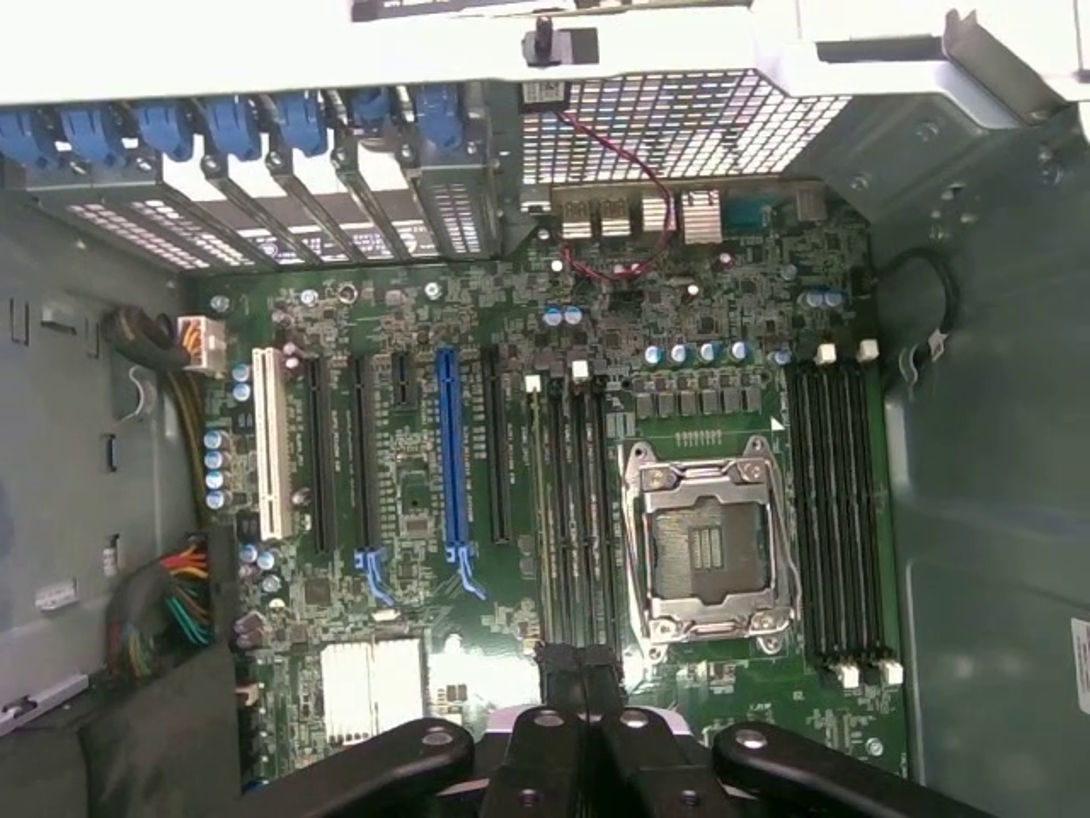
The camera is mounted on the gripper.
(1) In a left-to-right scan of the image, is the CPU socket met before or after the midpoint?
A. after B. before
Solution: A.
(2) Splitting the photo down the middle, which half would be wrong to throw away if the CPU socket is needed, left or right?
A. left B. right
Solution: B.
